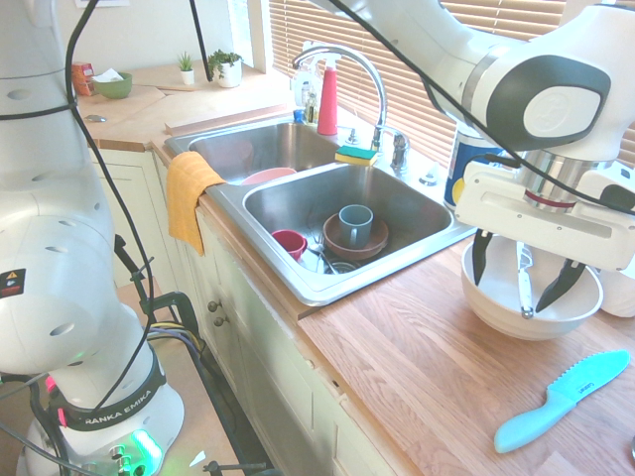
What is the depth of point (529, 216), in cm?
46.4
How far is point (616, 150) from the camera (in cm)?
38.6
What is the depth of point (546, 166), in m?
0.409
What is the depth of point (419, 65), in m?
0.430
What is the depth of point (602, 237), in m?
0.428
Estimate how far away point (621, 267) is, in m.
0.429
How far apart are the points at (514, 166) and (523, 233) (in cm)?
8.3
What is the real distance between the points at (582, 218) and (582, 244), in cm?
3.1
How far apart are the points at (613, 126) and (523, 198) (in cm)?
11.5
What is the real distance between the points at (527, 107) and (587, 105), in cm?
5.4
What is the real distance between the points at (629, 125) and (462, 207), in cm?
18.5
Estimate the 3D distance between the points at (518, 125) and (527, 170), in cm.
10.8
